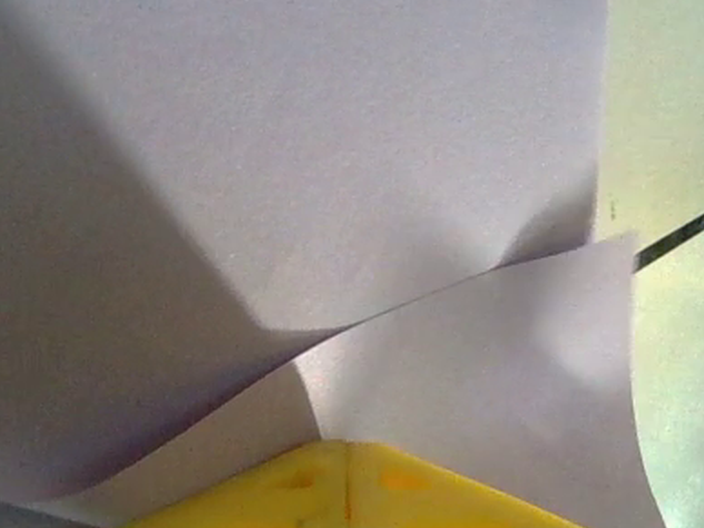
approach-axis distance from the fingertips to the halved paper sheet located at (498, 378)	2 cm.
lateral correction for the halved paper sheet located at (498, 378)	Right.
